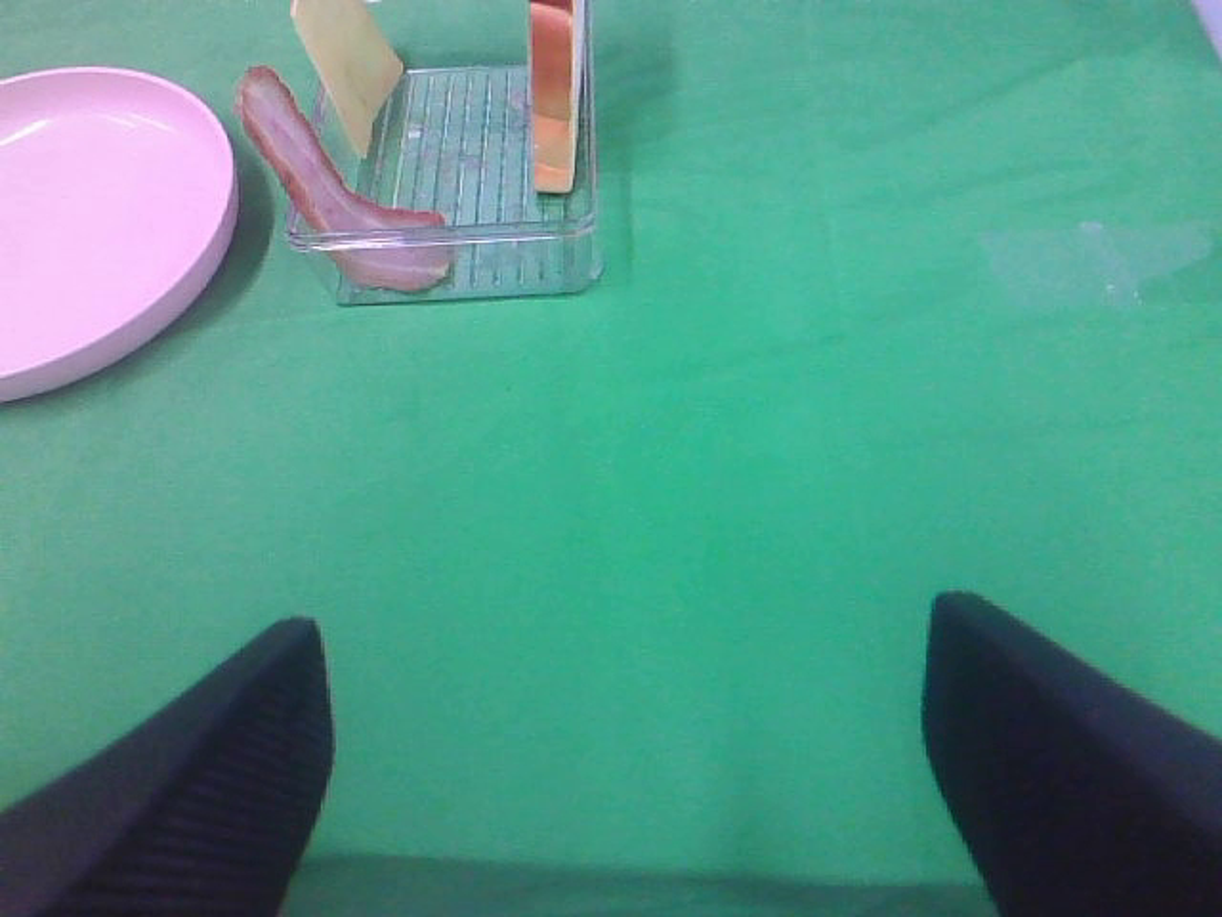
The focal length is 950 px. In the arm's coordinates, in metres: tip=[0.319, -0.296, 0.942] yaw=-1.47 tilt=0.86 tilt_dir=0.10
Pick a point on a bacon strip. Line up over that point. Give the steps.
Bacon strip: pixel (273, 123)
Going straight down, the gripper lands at: (592, 839)
Gap right in the picture ~ -0.128 m
Gap up in the picture ~ 0.261 m
Picture right, in the arm's axes = (cos(yaw), sin(yaw)) = (cos(-1.47), sin(-1.47)) = (0.101, -0.995)
Picture up, in the arm's axes = (-sin(yaw), cos(yaw)) = (0.995, 0.101)
Move = gap right * picture right + gap up * picture up = -0.128 * (0.101, -0.995) + 0.261 * (0.995, 0.101) = (0.247, 0.154) m
New position = tip + move = (0.319, -0.296) + (0.247, 0.154) = (0.566, -0.142) m
Length of the move = sqrt(0.247**2 + 0.154**2) = 0.291 m
Already lined up (within 0.02 m)? 0.291 >= 0.02, so no
